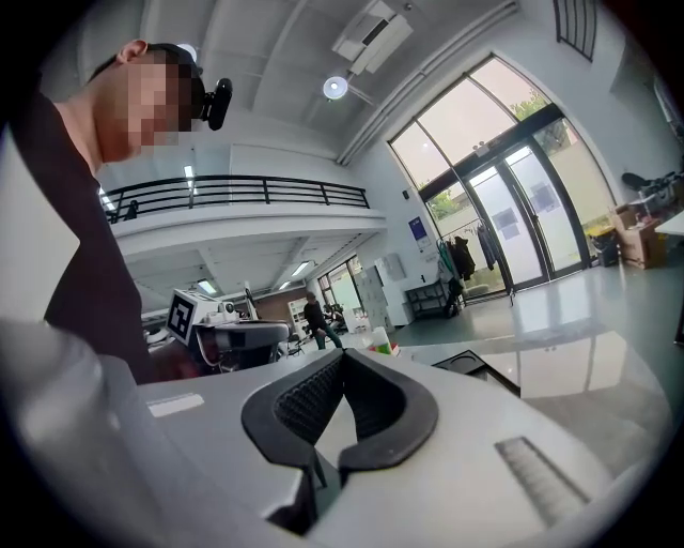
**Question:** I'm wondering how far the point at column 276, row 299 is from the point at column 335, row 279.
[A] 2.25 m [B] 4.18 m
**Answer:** A

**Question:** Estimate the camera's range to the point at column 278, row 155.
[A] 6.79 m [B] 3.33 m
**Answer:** B

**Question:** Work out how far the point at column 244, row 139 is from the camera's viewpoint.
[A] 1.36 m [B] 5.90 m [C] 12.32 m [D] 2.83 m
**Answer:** D

